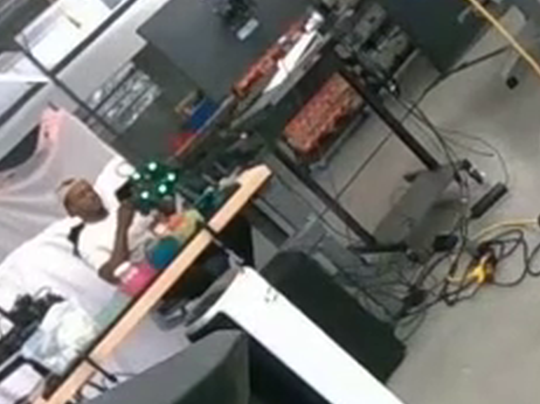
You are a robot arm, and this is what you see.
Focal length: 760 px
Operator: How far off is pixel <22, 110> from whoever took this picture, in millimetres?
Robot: roughly 3997 mm
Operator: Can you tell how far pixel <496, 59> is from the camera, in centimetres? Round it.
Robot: roughly 471 cm
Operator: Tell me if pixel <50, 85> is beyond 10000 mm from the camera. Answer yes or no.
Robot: no
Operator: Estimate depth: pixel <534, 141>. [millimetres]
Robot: roughly 3286 mm
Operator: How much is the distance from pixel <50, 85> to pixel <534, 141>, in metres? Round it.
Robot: roughly 2.38 m
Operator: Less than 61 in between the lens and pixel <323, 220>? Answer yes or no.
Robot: no
